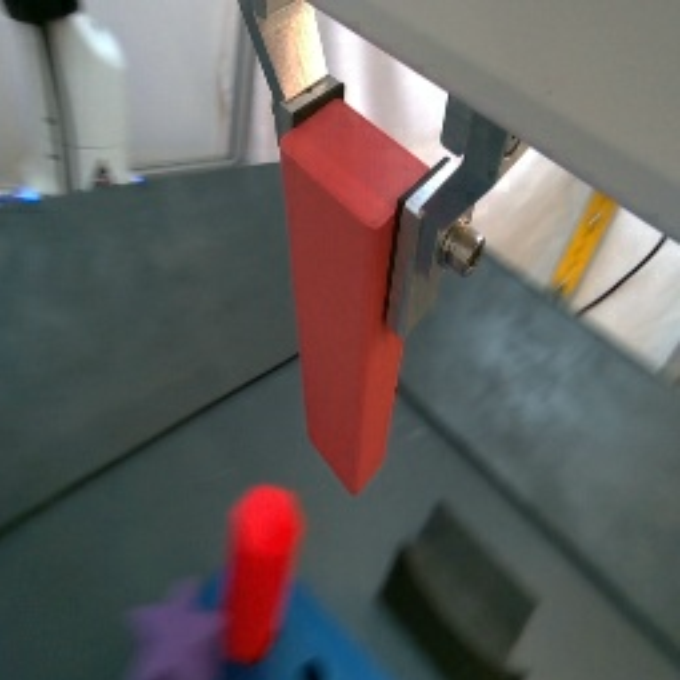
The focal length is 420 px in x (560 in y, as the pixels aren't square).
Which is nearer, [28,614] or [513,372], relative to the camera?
[28,614]

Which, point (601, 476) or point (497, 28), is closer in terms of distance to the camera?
point (497, 28)

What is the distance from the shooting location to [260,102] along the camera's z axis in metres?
1.00

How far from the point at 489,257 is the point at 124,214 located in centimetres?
49.6

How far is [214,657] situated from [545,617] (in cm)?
37.7

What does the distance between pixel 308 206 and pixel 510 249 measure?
65.9cm

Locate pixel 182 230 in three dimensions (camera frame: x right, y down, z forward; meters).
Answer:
(-0.186, -0.097, 0.489)

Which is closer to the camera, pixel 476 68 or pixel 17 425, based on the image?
pixel 476 68

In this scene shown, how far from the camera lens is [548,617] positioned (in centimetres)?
45.0

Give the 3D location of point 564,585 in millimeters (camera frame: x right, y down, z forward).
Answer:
(259, 213, 482)

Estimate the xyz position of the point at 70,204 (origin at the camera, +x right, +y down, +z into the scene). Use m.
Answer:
(-0.268, -0.101, 0.406)

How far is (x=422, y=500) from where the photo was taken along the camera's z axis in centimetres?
50.6

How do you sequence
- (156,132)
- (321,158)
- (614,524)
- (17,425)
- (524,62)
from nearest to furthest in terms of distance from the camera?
(524,62), (321,158), (17,425), (614,524), (156,132)

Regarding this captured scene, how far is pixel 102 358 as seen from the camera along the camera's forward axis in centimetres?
41.7

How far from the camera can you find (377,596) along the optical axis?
0.41 metres

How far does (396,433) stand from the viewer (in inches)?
22.24

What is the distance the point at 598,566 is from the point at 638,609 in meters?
0.05

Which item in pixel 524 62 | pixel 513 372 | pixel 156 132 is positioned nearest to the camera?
pixel 524 62

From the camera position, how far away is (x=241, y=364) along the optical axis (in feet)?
1.75

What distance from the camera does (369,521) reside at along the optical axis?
0.47m

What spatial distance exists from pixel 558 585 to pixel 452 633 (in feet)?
0.66

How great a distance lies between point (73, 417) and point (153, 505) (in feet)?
0.33

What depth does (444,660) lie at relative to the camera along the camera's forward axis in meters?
0.37
